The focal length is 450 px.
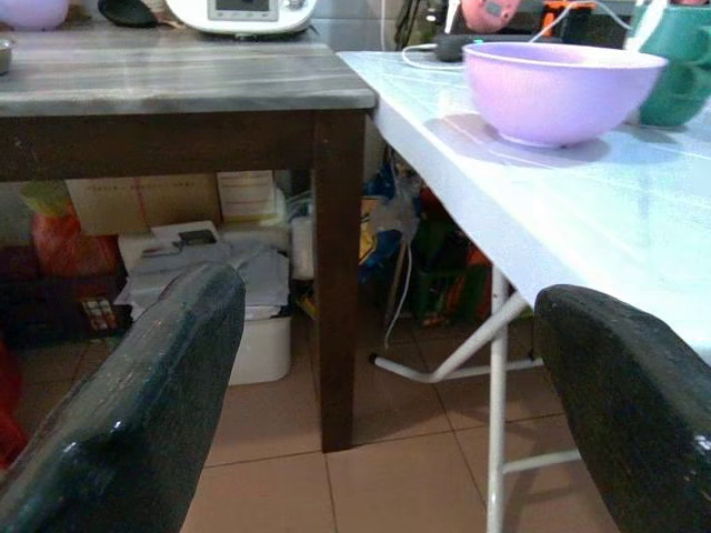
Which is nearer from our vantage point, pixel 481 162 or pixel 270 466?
pixel 481 162

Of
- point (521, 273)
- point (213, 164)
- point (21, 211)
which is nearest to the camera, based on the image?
point (521, 273)

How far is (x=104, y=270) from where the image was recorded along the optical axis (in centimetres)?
110.3

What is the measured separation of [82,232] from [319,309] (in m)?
0.681

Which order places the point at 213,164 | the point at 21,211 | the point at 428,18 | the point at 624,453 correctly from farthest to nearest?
the point at 21,211 → the point at 428,18 → the point at 213,164 → the point at 624,453

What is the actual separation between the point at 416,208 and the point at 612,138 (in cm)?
60.6

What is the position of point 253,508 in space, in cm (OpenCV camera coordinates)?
(-19.4, 45.1, 83.0)

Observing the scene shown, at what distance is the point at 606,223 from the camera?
0.813ft

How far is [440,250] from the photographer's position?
1.065 meters

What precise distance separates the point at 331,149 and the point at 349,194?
0.226 ft

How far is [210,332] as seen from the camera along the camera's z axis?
78mm

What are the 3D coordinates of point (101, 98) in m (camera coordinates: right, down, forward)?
(-0.254, -0.165, 0.443)

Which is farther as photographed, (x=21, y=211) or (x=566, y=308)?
(x=21, y=211)

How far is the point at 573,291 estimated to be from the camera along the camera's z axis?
9.3 cm

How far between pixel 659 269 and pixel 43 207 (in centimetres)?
115.6

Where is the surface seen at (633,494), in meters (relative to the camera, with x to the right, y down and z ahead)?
(0.042, 0.035, 0.068)

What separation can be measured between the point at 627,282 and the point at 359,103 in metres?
0.367

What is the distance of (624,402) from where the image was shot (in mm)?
70

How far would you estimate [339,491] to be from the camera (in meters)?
0.856

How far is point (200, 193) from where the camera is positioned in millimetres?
1033

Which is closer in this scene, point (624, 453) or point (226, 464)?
point (624, 453)

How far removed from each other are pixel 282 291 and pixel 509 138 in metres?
0.655

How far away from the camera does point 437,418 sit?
0.987m
